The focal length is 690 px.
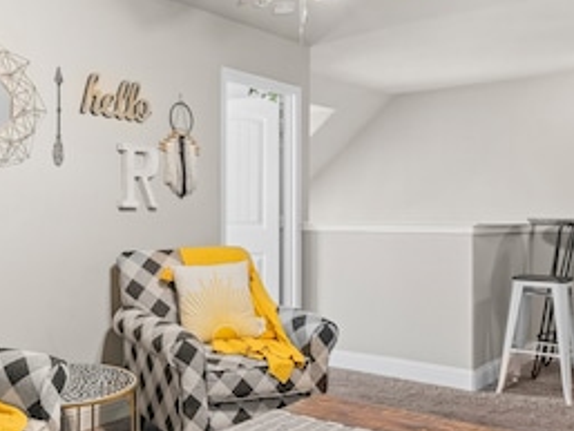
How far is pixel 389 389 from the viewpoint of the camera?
4.31 meters

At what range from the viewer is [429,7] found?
4184 millimetres

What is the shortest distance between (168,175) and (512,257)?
2.58 meters

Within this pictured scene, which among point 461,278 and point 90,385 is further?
point 461,278

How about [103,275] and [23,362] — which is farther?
[103,275]

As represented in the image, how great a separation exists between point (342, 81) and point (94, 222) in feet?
11.0

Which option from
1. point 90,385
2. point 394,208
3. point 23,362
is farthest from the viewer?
point 394,208

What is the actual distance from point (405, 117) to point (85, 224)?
4227mm

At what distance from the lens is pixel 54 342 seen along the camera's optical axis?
315 centimetres

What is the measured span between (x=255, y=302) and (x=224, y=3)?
1.69m

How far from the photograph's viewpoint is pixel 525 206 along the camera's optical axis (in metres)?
6.35

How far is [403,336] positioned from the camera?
465cm

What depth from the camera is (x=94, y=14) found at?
3389mm

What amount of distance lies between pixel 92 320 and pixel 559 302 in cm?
266

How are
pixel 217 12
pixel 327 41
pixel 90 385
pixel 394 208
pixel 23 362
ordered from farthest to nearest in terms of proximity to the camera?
pixel 394 208 → pixel 327 41 → pixel 217 12 → pixel 90 385 → pixel 23 362

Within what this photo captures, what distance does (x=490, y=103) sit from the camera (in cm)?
644

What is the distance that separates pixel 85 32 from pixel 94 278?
1211 mm

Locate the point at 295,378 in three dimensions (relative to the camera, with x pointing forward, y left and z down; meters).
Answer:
(3.04, -0.03, 0.72)

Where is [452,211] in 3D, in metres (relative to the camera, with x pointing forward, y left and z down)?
(6.67, -1.50, -0.03)

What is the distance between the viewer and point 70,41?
3256 millimetres

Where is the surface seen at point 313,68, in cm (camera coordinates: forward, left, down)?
(558, -19, -116)

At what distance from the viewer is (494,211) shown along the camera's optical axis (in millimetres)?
6468

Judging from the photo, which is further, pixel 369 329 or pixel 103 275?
pixel 369 329
